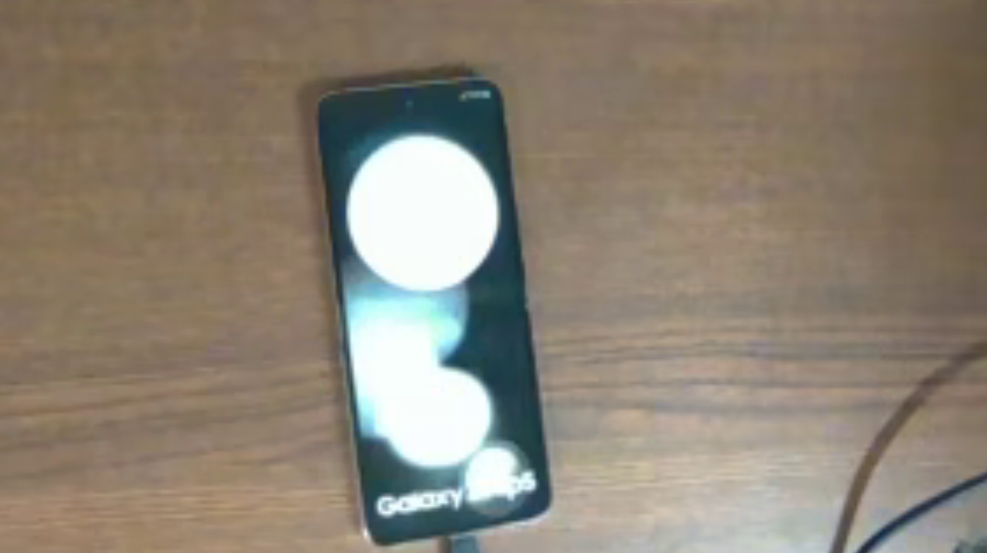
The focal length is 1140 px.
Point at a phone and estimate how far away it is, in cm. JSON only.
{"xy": [425, 243], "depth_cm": 41.9}
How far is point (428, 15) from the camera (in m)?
0.43
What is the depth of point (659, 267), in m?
0.45
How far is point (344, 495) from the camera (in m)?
0.41
